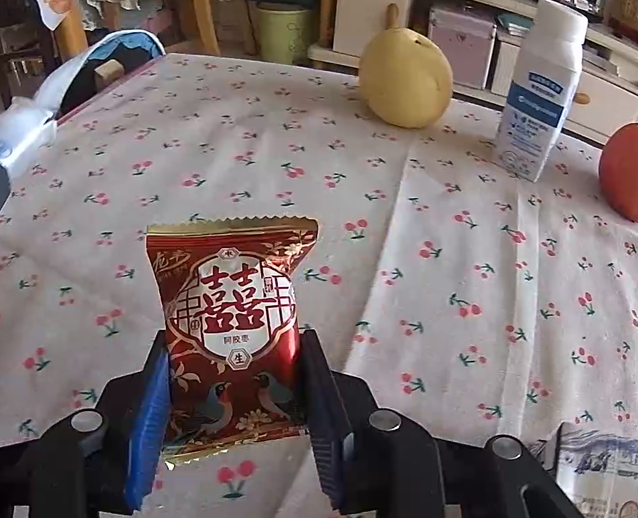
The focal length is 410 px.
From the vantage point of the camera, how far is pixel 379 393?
0.17m

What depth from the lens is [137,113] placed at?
32.2cm

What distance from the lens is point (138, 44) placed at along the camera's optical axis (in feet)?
1.55

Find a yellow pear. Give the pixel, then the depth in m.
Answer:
(407,81), 0.289 m

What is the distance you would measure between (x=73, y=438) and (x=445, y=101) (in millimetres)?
321

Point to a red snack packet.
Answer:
[231,324]

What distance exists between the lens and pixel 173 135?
297mm

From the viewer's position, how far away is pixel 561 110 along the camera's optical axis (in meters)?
0.24

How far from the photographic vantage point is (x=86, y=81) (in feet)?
1.36

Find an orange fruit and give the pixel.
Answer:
[637, 170]

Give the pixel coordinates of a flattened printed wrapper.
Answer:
(606, 478)

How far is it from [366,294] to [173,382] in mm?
123

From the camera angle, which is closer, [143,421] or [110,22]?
[143,421]

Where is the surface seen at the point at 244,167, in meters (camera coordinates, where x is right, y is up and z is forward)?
(-0.050, 0.062, 0.273)

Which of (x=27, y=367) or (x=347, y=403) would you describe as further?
(x=27, y=367)

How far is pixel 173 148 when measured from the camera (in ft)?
0.94

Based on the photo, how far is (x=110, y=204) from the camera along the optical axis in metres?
0.24

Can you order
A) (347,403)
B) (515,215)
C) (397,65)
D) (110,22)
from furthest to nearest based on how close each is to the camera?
(110,22) > (397,65) > (515,215) > (347,403)

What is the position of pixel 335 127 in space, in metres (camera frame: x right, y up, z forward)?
(0.015, 0.103, 0.317)

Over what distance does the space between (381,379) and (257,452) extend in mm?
62

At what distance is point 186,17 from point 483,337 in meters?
1.96
